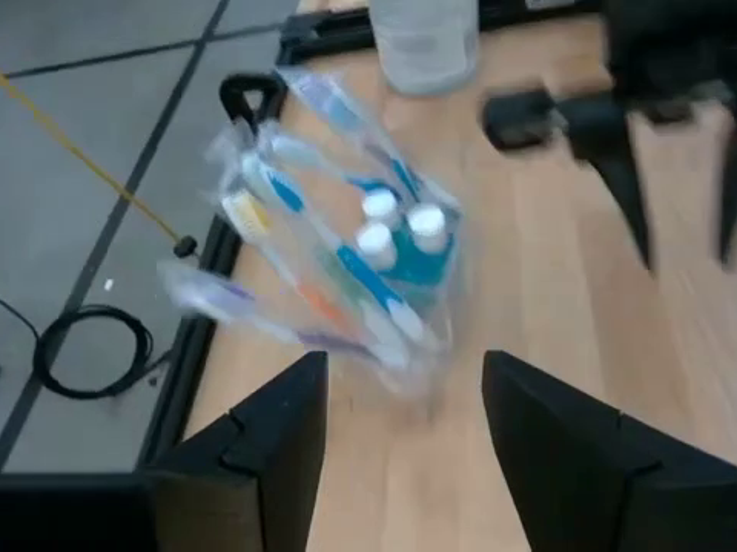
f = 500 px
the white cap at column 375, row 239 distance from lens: 0.313 m
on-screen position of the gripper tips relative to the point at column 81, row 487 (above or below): above
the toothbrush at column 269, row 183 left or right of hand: left
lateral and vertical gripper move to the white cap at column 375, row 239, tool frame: 0.001 m right, 0.027 m down
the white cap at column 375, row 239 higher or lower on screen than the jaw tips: higher
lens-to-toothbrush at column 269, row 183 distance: 0.253 m
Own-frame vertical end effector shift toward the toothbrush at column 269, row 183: up
